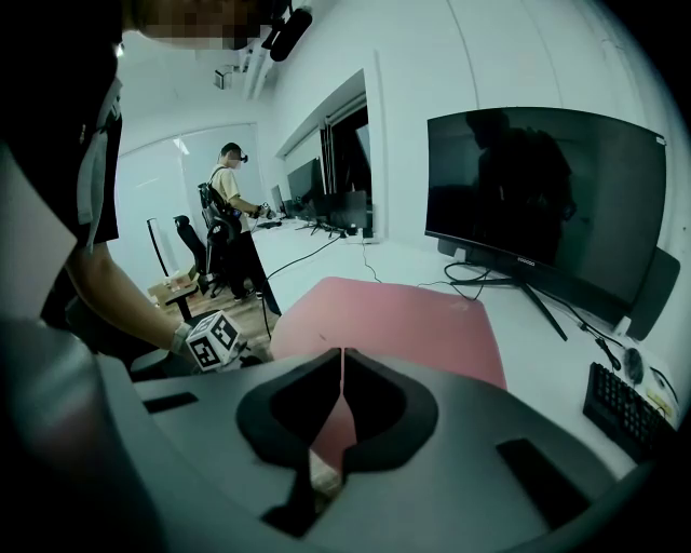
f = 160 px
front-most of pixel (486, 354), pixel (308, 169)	pixel (486, 354)
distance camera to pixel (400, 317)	325 mm
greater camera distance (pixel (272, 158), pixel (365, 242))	pixel (272, 158)
